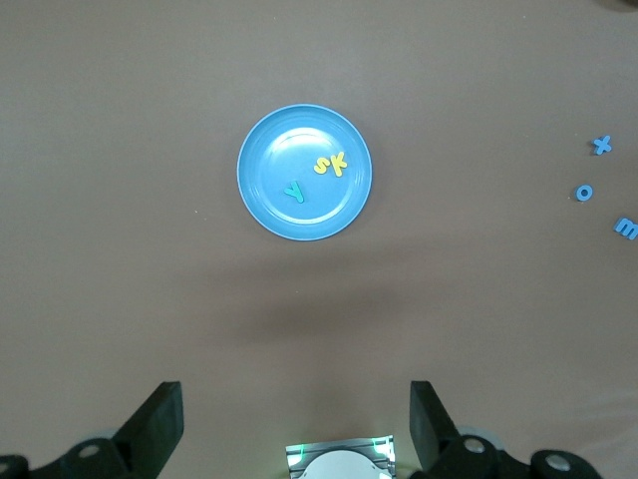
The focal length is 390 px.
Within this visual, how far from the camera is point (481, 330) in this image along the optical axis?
653 millimetres

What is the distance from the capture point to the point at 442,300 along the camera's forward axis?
63.9 cm

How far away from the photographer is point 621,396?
2.253 feet

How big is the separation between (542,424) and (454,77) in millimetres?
623

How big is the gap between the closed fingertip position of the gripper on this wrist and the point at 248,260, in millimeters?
467

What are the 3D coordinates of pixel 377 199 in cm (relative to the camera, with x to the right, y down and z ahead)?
(8.6, -7.0, 60.1)

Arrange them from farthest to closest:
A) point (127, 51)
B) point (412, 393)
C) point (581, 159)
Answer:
point (581, 159), point (127, 51), point (412, 393)

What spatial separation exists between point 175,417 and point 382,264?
505mm

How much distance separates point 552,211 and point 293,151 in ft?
1.379

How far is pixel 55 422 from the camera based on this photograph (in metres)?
0.676

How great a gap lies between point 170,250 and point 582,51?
2.253ft

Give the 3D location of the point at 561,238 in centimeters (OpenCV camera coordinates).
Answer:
(38.8, -1.0, 62.1)

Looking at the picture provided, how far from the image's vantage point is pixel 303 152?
577 mm

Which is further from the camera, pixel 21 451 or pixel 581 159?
pixel 21 451

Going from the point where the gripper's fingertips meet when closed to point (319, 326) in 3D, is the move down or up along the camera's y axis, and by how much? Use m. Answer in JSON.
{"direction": "down", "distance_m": 0.076}

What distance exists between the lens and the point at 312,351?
655mm

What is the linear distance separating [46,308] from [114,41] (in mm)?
433

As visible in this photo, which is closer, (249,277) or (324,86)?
(324,86)

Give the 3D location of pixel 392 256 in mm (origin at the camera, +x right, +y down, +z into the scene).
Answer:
(113, 21, 621)

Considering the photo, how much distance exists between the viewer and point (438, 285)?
634mm

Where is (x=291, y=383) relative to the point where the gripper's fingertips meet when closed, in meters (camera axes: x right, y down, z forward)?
(-0.043, 0.179, 0.503)

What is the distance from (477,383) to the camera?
67.5 cm

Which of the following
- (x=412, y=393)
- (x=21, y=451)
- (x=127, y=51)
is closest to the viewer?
(x=412, y=393)

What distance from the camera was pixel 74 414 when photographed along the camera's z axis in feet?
2.207

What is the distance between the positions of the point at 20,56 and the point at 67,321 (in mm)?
405

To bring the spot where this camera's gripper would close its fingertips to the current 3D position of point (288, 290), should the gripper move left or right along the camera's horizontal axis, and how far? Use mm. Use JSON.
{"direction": "left", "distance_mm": 44}

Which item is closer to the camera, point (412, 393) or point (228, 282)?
point (412, 393)
